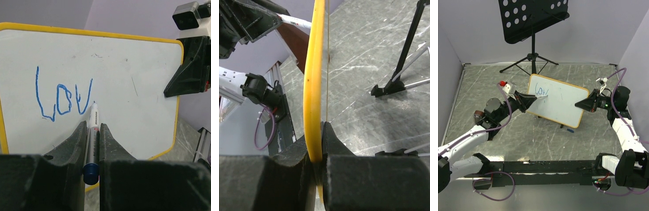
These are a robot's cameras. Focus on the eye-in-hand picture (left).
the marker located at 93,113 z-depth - 178 mm
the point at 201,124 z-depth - 725 mm
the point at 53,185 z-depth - 52 mm
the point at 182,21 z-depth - 329 mm
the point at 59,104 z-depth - 194 mm
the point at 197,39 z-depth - 307 mm
